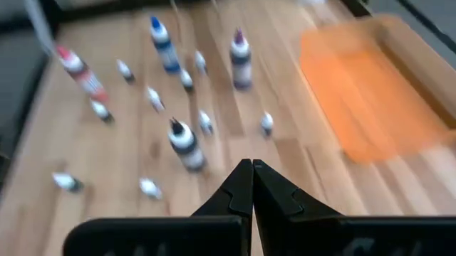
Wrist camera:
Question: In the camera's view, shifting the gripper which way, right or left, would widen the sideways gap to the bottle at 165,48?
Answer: Right.

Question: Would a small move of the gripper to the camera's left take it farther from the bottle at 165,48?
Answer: No.

